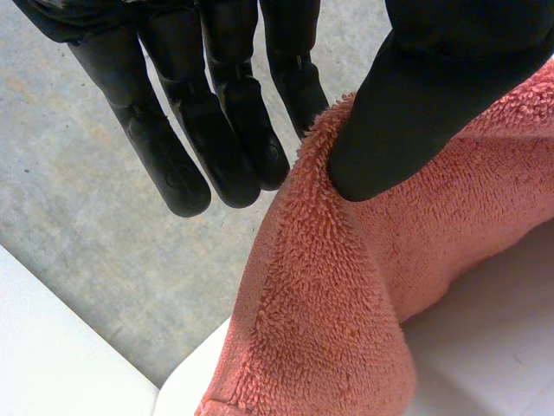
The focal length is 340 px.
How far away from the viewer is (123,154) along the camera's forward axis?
2.137ft

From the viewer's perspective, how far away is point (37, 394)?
0.434 metres

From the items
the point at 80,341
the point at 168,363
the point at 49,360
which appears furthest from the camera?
the point at 168,363

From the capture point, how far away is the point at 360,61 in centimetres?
72.7

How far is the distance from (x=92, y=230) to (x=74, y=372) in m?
0.251

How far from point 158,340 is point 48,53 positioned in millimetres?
581

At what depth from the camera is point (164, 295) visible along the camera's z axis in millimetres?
681

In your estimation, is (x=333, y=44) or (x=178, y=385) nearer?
(x=178, y=385)

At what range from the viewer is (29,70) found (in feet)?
2.007

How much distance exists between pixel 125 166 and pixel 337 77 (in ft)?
1.537

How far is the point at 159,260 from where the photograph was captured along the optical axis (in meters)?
0.675

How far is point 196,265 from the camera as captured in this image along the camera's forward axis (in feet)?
2.261

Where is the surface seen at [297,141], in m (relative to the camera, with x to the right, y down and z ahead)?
(0.041, -0.145, 0.714)

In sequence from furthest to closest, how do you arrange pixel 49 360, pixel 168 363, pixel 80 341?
1. pixel 168 363
2. pixel 80 341
3. pixel 49 360

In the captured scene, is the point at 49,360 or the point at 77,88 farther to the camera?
the point at 77,88

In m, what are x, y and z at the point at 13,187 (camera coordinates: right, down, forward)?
(-0.486, -0.043, 0.619)

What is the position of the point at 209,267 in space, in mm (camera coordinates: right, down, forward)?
(-139, 115, 694)

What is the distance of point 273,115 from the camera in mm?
702

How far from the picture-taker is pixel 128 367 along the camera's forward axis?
2.116 feet

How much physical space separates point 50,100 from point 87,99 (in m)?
0.064

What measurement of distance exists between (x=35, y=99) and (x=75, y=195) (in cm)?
18.7

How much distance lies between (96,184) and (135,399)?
1.299ft
